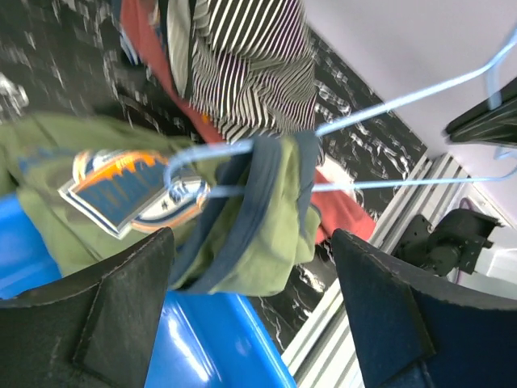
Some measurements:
1. is the red garment at (342, 213) farther from the camera than the green garment at (94, 197) or closer? one word please
Farther
2. Looking at this image, is the blue bin at (212, 343) to the left of the gripper? (Y/N)
Y
3. To line up with the gripper, should the red garment at (342, 213) travel right or left across the picture?
Left
4. I need the green garment at (94, 197) at the red garment at (342, 213). Do I move it left or right in the picture?
Right
5. In the image, should the green garment at (94, 197) move up or down to reach the blue bin at (212, 343)?
Down
